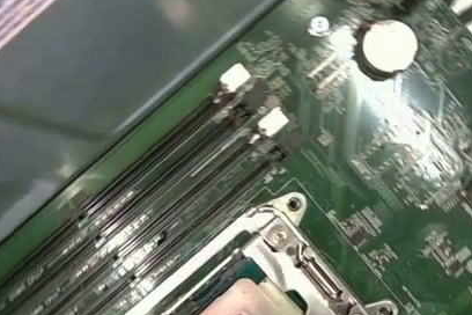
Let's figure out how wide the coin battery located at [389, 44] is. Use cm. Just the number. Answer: 2.3
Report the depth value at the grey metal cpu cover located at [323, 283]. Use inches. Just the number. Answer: 6.9
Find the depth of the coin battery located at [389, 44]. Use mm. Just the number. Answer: 172
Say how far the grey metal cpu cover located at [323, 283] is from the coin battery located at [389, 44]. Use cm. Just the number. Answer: 9.3
